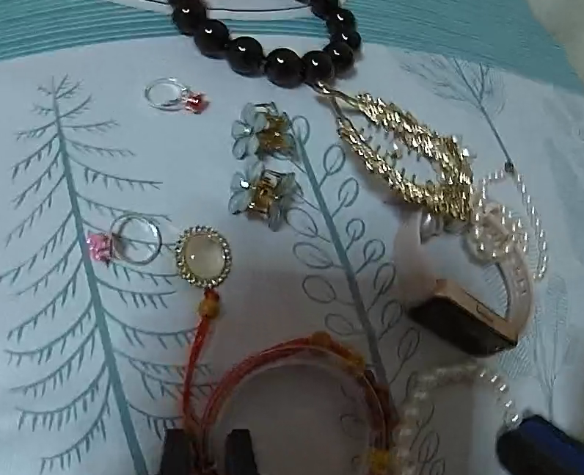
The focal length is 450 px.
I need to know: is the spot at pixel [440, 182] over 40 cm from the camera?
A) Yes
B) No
B
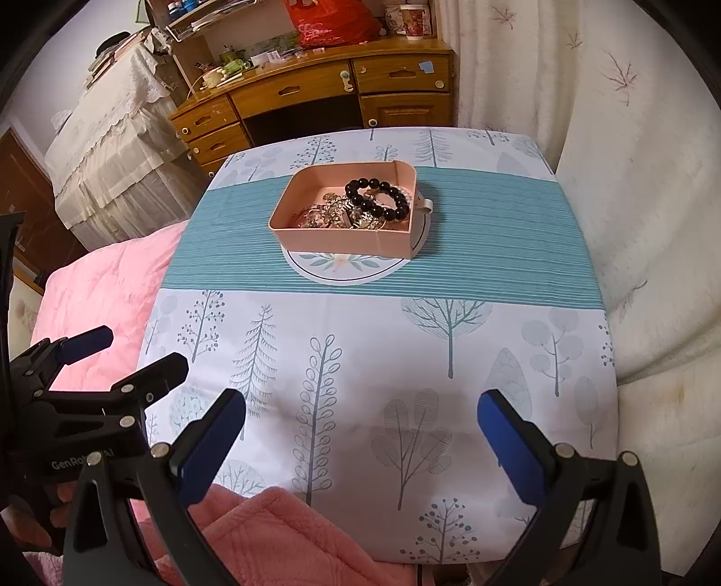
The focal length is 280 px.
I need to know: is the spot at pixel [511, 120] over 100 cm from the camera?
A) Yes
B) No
B
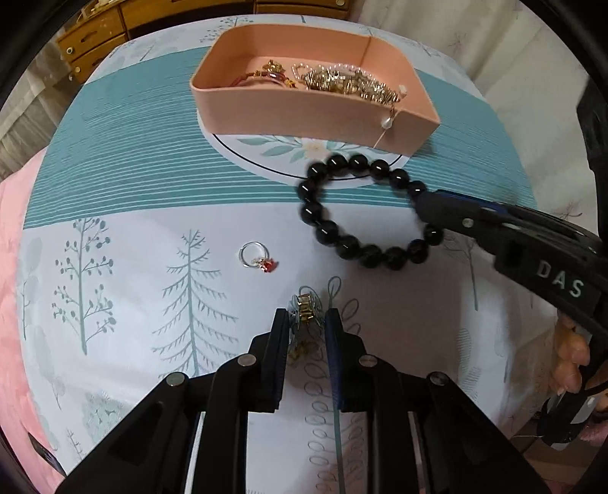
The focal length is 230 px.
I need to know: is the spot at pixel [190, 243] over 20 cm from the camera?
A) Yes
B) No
B
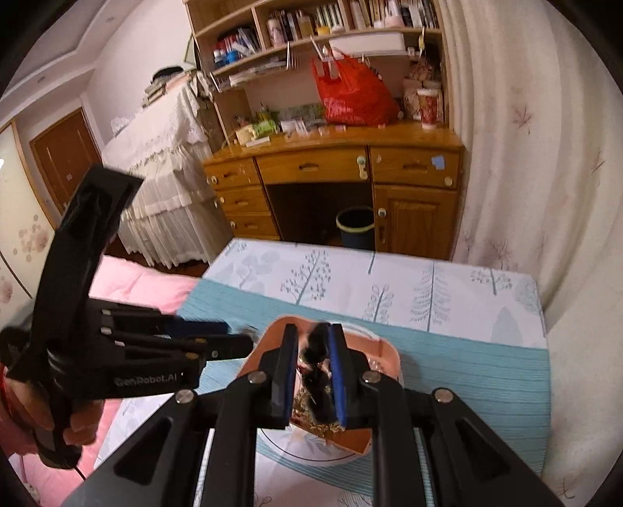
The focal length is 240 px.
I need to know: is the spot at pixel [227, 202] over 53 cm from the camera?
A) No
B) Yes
B
